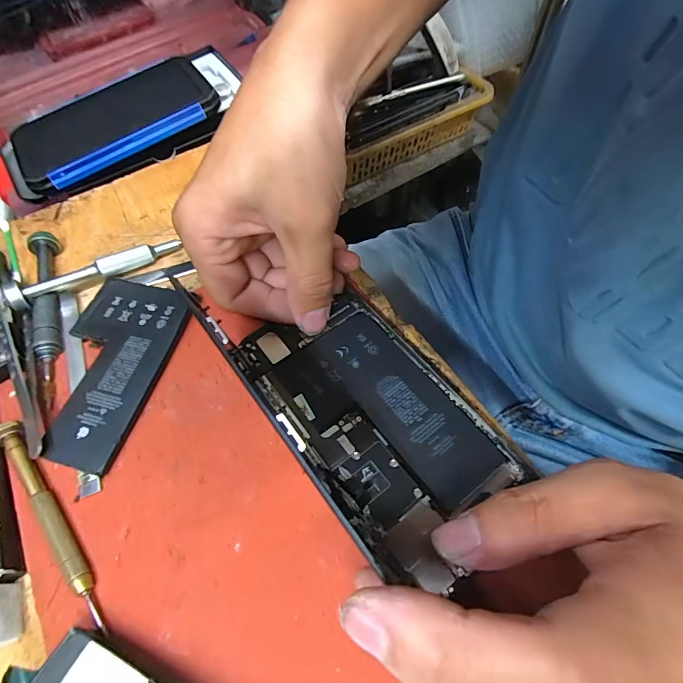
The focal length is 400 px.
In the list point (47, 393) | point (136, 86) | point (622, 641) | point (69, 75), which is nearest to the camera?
point (622, 641)

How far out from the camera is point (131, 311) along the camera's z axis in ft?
0.773

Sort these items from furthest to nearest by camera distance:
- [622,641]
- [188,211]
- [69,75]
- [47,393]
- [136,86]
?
[69,75], [136,86], [47,393], [188,211], [622,641]

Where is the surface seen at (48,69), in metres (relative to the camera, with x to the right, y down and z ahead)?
(-0.307, -0.284, 0.422)

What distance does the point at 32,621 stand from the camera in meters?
0.171

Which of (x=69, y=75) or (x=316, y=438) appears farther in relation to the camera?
(x=69, y=75)

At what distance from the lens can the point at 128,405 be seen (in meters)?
0.205

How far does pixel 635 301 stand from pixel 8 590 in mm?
346

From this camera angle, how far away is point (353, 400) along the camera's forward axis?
0.205 m

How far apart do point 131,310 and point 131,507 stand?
110mm

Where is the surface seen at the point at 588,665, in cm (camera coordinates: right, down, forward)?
(4.9, 6.4, 8.0)

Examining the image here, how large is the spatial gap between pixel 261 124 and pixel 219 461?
0.504 feet

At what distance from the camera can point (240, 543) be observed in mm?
179

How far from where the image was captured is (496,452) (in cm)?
19.0

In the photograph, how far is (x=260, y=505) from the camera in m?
0.186

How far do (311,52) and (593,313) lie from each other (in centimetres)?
21.2

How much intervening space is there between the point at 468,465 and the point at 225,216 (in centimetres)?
16.0

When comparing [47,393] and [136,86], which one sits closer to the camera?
[47,393]

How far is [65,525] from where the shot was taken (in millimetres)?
178

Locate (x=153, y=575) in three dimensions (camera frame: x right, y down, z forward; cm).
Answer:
(-8.0, 10.0, 17.3)

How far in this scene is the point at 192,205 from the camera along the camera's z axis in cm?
18.5

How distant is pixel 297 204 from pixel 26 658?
8.56 inches

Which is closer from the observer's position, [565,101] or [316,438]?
[316,438]
